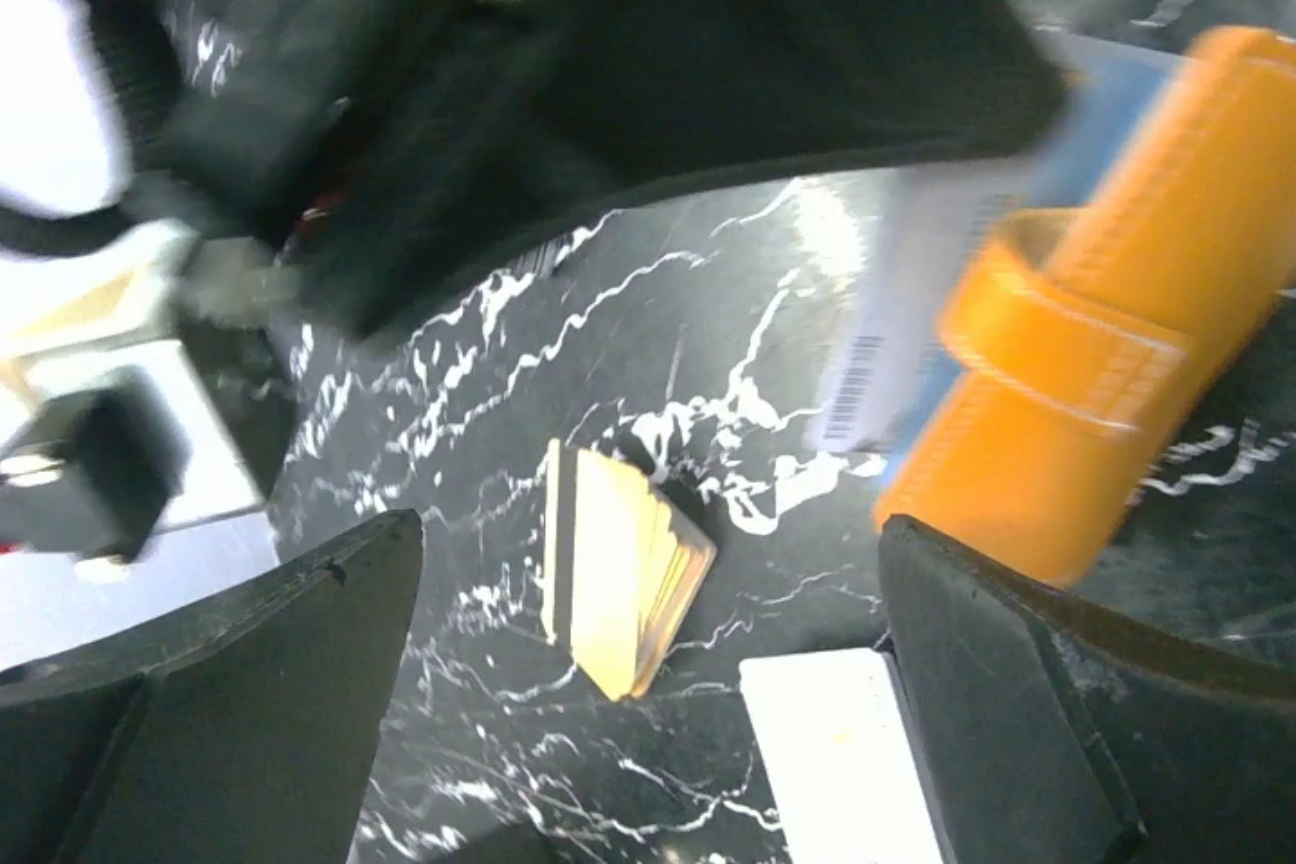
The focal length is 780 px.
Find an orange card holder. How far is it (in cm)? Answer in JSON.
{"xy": [1107, 306], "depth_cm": 12.6}
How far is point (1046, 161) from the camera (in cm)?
13.8
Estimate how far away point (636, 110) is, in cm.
10.8
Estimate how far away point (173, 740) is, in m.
0.074
